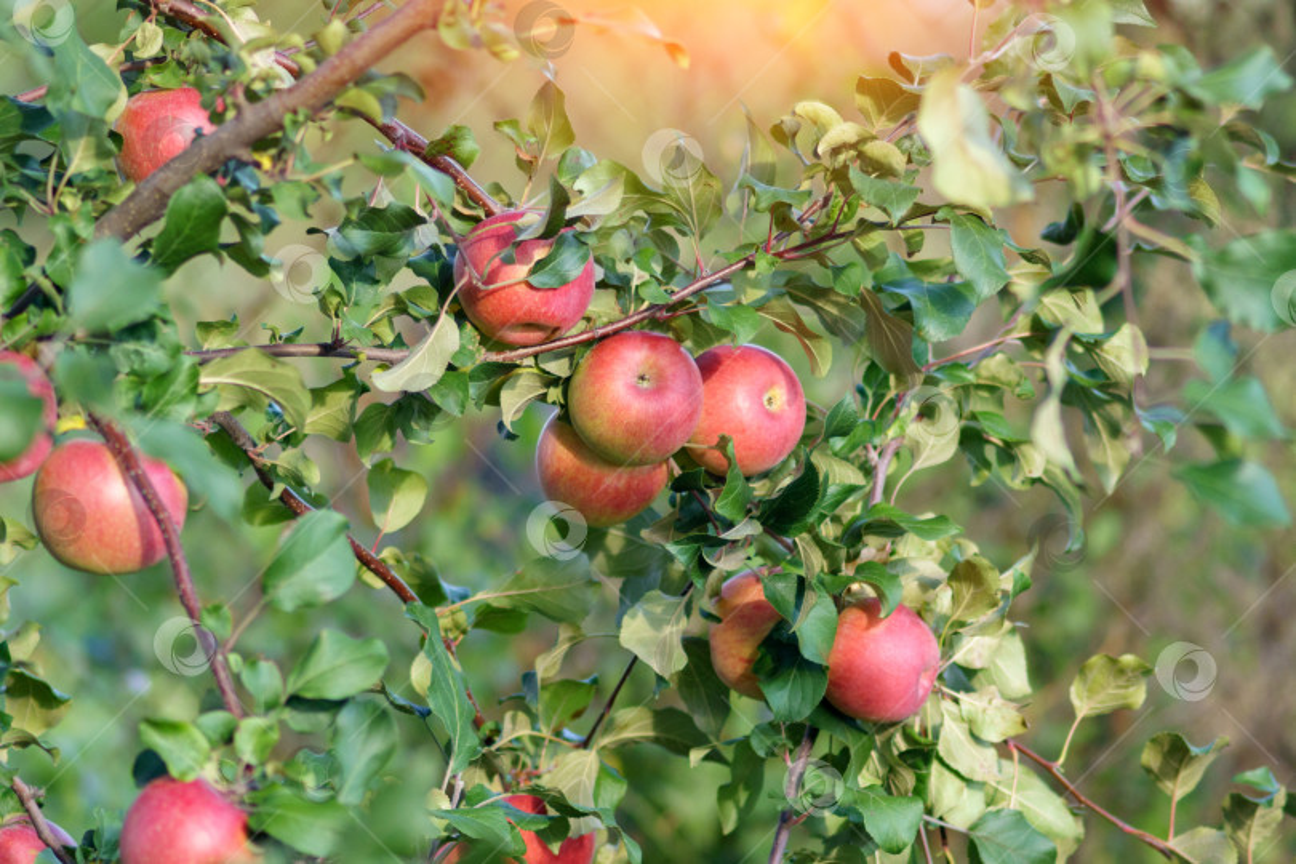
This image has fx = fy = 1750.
the thin twig at <173, 549> span across: 8mm
width across the ripe red apple at <101, 509>: 72mm
nearest to cam (the apple cluster at <624, 386>|the thin twig at <173, 549>): The thin twig
